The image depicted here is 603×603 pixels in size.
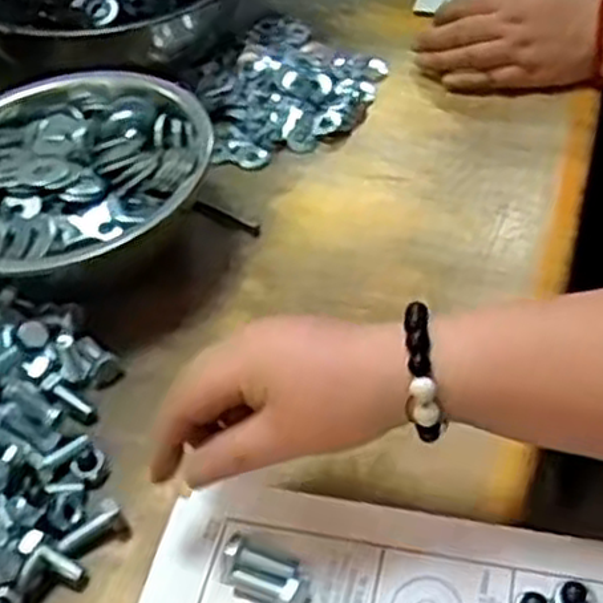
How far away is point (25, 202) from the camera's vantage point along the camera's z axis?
553mm

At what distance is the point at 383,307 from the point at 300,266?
0.201ft

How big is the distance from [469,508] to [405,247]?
0.18 meters

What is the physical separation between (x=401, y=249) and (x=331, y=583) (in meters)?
0.23

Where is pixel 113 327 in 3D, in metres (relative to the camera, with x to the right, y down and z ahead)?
(-0.108, 0.014, 0.555)

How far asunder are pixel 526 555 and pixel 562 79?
0.41 metres

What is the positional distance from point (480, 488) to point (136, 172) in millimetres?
264

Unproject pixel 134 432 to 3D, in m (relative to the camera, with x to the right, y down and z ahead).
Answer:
(-0.086, 0.068, 0.503)

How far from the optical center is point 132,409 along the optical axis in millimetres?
518

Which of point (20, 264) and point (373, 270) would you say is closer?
point (20, 264)

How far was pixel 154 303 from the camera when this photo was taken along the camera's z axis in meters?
0.57

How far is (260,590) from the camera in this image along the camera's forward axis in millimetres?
408

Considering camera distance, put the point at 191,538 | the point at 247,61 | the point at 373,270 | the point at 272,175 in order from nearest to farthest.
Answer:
the point at 191,538 < the point at 373,270 < the point at 272,175 < the point at 247,61

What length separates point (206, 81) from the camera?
2.325 feet

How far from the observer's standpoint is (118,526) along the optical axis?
0.46 metres

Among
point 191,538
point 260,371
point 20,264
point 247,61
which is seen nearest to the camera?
point 260,371

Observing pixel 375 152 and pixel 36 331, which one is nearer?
pixel 36 331

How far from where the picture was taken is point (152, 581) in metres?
0.42

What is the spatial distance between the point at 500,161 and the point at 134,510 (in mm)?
340

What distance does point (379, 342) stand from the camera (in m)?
0.37

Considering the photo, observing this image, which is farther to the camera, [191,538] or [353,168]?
[353,168]

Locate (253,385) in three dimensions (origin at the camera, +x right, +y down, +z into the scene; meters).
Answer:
(-0.019, 0.033, 0.374)

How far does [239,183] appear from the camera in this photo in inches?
25.05
